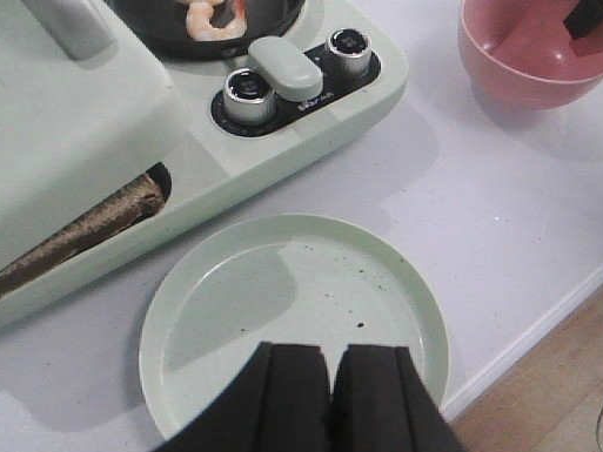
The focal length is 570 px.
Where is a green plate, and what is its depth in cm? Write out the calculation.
Location: (240, 292)
Opposite edges: (142, 336), (436, 302)
Apparent size = √((436 − 142)² + (336 − 302)²) = 296 px
True size ≈ 18.3 cm
Distance = focal length × true size ÷ apparent size = 570 × 18.3 ÷ 296 = 35.2 cm
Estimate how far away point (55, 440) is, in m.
0.322
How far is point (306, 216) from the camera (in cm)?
39.3
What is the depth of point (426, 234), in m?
0.425
